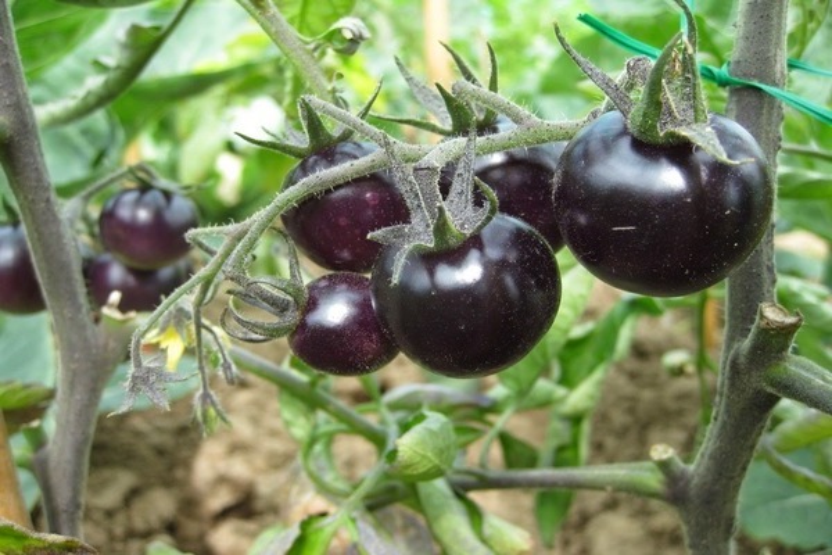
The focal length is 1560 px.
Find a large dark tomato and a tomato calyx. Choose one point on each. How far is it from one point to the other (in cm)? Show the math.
Large dark tomato: pixel (660, 206), depth ~ 31.4 cm
Tomato calyx: pixel (436, 208), depth ~ 33.0 cm
Gap in the image plane ~ 4.5 cm
Depth gap = 33.0 - 31.4 = 1.6 cm
Total distance = sqrt(gap in the image plane**2 + depth gap**2) = sqrt(4.5**2 + 1.6**2) = 4.8 cm
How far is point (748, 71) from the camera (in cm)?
38.3
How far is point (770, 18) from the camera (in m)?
0.372
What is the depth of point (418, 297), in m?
0.330
